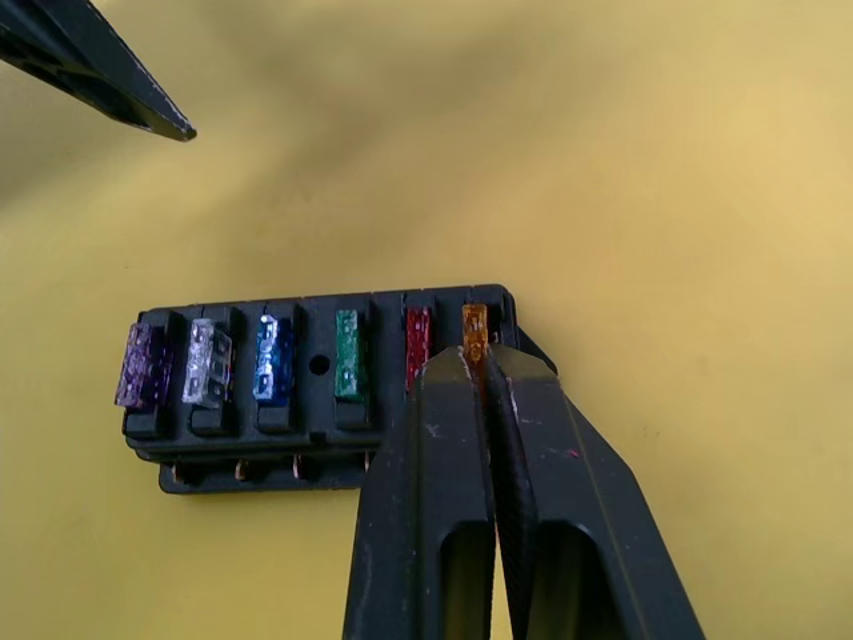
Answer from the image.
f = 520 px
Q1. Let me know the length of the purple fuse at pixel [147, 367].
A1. 2.0 cm

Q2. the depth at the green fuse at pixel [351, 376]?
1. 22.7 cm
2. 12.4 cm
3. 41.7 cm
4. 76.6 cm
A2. 2

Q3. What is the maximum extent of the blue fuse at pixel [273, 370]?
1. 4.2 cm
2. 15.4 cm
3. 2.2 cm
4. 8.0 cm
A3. 3

